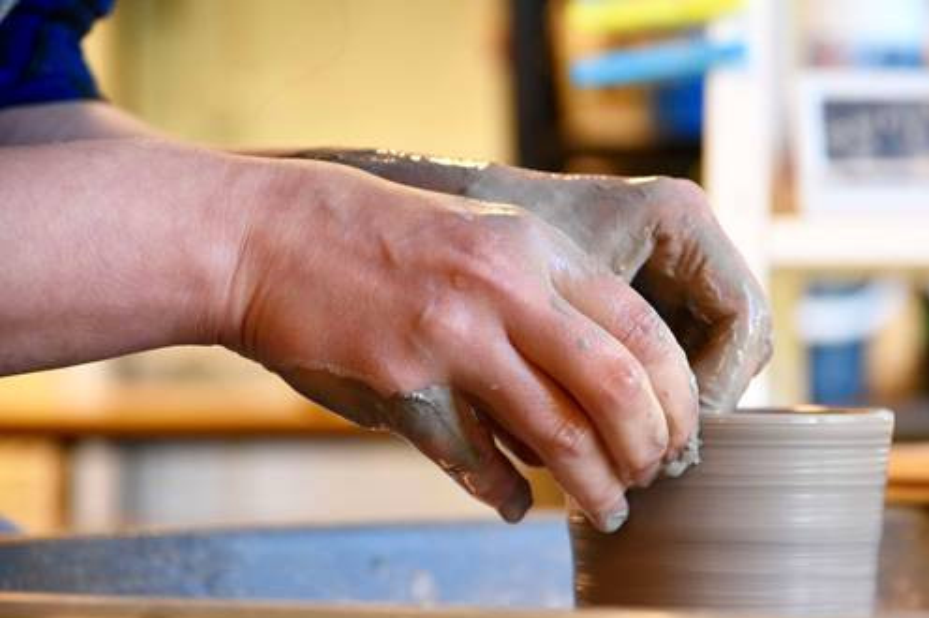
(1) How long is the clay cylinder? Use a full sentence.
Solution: In real life, the clay cylinder is about 11.8 cm long.
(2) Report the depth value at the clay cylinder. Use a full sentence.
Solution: The z-distance from the camera to the clay cylinder is 98.0 cm.
